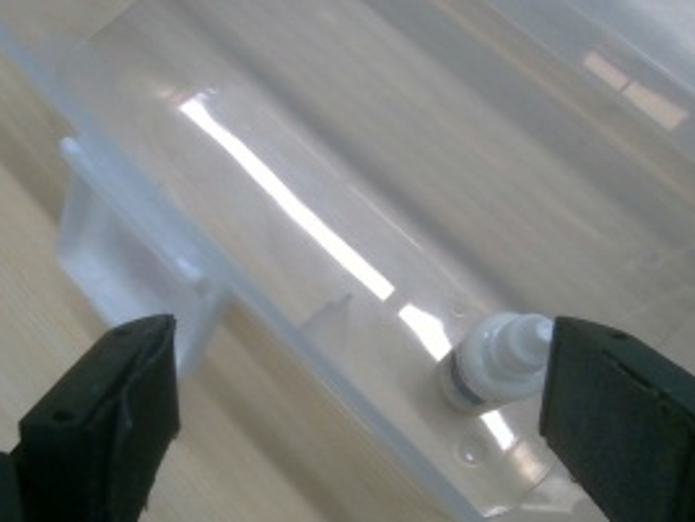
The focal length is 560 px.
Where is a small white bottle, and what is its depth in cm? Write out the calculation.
Location: (494, 367)
Opposite edges: (484, 321), (510, 400)
Apparent size = sqrt((510 - 484)^2 + (400 - 321)^2) = 83 px
Actual size ≈ 3.0 cm
Depth = focal length * actual size / apparent size = 560 * 3.0 / 83 = 20.2 cm
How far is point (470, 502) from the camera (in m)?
0.229
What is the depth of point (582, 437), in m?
0.091
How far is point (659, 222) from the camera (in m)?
0.254
